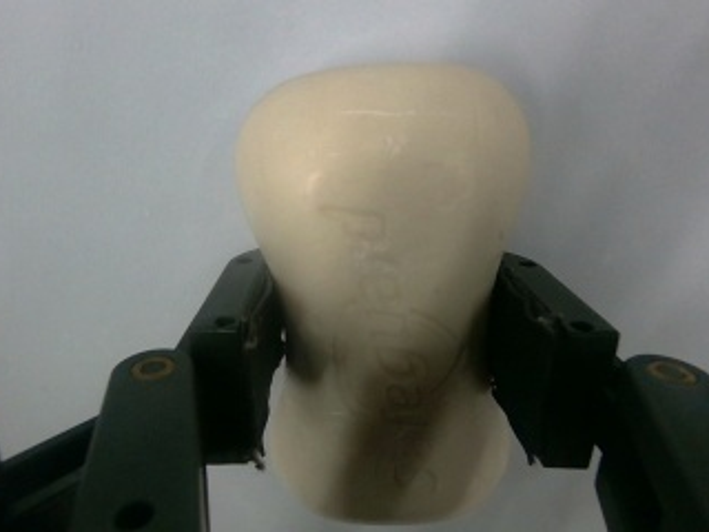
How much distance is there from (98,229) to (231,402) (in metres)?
0.065

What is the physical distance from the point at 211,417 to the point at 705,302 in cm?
10.9

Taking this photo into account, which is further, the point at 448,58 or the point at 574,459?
the point at 448,58

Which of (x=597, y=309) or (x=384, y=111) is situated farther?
(x=597, y=309)

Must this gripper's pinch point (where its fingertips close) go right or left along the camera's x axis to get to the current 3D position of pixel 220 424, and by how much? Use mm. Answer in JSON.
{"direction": "left", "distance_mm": 23}

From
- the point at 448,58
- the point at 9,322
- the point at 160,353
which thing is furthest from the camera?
the point at 9,322

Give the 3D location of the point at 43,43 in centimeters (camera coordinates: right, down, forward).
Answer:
(-6.5, -4.6, 9.6)

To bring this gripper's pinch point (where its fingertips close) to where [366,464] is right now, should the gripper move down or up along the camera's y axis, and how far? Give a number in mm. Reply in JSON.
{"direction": "down", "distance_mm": 27}

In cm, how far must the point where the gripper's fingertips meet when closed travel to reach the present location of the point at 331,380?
3.8

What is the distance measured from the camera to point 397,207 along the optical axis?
0.069 m

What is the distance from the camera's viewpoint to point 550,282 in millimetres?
81

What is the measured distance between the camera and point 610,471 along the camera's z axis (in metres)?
0.066

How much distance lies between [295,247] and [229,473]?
0.088m

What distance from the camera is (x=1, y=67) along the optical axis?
9.8 centimetres

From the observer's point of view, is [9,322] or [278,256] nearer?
[278,256]

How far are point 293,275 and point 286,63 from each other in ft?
0.156

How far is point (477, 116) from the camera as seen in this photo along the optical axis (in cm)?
7.0

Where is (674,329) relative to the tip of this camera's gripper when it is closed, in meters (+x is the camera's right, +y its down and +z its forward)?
(0.070, 0.008, 0.001)

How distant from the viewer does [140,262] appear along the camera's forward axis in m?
0.112

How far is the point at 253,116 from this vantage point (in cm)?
7.8

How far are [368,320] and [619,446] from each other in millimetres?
37

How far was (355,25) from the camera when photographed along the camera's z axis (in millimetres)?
94

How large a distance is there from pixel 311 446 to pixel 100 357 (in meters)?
0.069

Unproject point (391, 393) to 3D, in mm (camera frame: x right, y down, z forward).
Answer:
(6, 20, 77)

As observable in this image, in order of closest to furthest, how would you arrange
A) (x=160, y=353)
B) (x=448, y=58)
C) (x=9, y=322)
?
(x=160, y=353)
(x=448, y=58)
(x=9, y=322)

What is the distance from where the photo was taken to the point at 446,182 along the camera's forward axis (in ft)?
0.225

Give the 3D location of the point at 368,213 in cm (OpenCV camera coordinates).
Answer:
(0.2, -0.7, 6.9)
